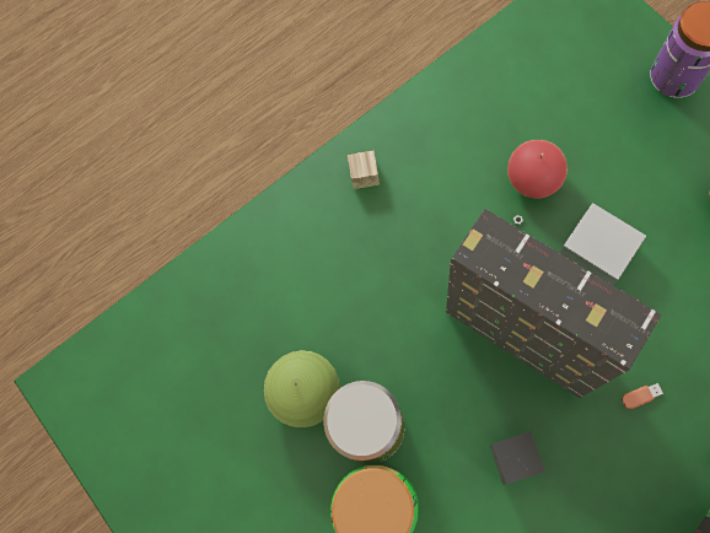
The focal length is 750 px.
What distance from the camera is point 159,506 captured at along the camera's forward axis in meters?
0.819

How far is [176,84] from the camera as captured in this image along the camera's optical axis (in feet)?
6.301

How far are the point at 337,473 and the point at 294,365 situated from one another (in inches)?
5.19

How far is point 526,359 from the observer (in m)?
0.800

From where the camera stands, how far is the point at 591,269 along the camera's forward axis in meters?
0.822

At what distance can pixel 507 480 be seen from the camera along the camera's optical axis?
75.1 cm

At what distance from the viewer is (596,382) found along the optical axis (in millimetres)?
703

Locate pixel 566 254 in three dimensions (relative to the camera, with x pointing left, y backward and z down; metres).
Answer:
(-0.238, -0.832, -0.013)

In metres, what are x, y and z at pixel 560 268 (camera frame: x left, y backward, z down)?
(-0.175, -0.630, 0.002)

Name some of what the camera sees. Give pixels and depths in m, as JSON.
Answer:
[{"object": "can", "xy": [364, 421], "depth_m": 0.714}, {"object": "block", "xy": [517, 458], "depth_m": 0.756}, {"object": "jar", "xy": [374, 511], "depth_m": 0.684}]

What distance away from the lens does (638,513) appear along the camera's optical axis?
76.9cm

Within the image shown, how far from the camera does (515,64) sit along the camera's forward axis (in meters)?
0.925
